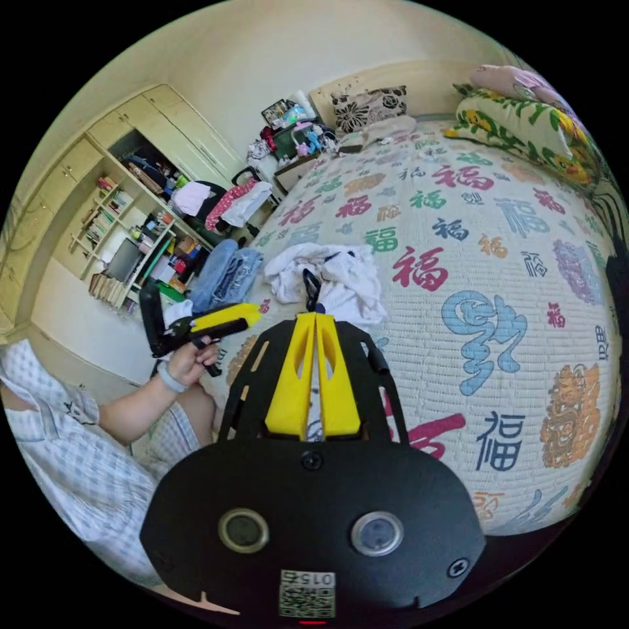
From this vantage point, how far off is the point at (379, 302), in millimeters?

304 mm

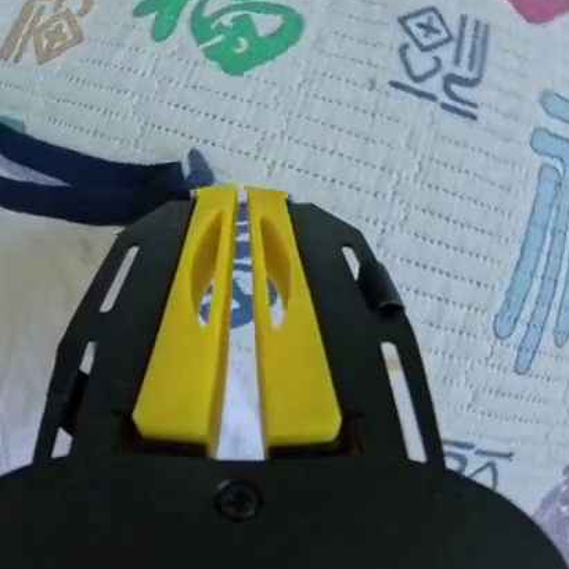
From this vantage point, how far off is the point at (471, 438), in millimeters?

188 mm

